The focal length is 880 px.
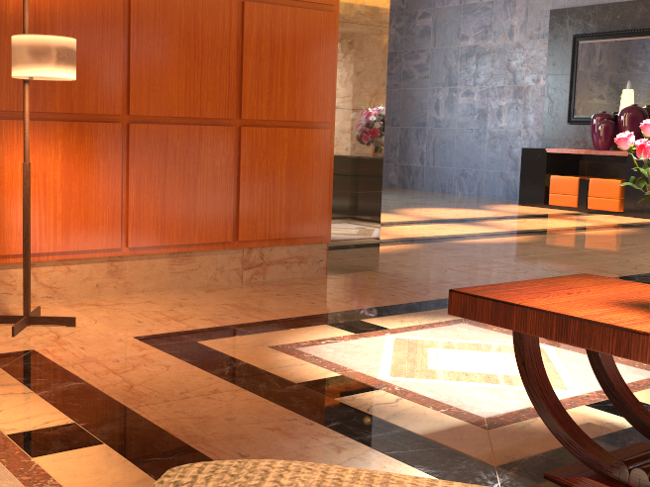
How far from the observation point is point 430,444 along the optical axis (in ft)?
9.73

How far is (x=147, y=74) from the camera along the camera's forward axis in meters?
5.20

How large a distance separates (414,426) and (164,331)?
5.58ft

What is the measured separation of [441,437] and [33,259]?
284 centimetres

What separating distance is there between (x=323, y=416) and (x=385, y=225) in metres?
6.78

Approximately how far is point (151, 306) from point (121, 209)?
0.65m

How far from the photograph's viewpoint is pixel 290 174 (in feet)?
19.6

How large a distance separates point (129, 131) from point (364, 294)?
179cm

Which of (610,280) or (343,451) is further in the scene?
(610,280)

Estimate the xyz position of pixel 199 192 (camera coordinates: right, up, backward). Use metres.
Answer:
(-0.80, 0.32, -5.53)

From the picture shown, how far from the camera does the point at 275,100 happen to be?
5812 mm

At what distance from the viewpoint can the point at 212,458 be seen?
9.00ft

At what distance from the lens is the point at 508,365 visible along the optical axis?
404 cm

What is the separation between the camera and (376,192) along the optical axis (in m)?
6.52

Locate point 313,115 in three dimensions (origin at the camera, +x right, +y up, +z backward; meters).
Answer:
(-0.08, 0.88, -6.03)

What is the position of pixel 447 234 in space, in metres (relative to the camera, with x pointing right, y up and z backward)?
(1.26, 0.10, -9.23)

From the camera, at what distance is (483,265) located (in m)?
7.08

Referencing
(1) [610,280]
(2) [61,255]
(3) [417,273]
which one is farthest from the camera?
(3) [417,273]

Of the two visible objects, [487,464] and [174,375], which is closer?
[487,464]

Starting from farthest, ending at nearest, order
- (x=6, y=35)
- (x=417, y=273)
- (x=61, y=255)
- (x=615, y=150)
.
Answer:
1. (x=615, y=150)
2. (x=417, y=273)
3. (x=61, y=255)
4. (x=6, y=35)

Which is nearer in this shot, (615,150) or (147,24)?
(147,24)

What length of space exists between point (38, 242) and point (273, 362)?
71.0 inches

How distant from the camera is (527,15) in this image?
14.1m
